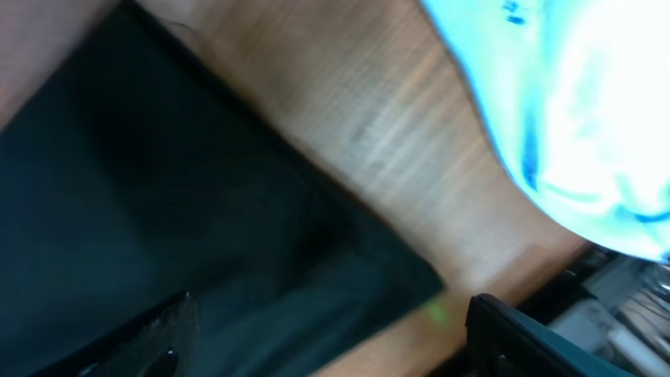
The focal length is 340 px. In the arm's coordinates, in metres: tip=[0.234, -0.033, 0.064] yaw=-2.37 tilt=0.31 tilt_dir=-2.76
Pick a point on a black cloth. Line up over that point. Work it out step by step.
Black cloth: at (163, 202)
Going straight down, the gripper lands at: (287, 185)
Offset right in the picture ≈ -0.053 m
Offset up in the picture ≈ -0.001 m
Picture right, in the arm's axes = (cos(yaw), sin(yaw)) = (cos(-2.37), sin(-2.37)) = (-0.717, -0.697)
Picture up, in the arm's axes = (-sin(yaw), cos(yaw)) = (0.697, -0.717)
Move = offset right × picture right + offset up × picture up = -0.053 × (-0.717, -0.697) + (-0.001) × (0.697, -0.717) = (0.037, 0.038) m
Goal = tip + move = (0.234, -0.033) + (0.037, 0.038) = (0.271, 0.005) m
Length of the move = √(0.037² + 0.038²) = 0.053 m
Lined up to begin with (within 0.02 m)? 0.053 ≥ 0.02, so no
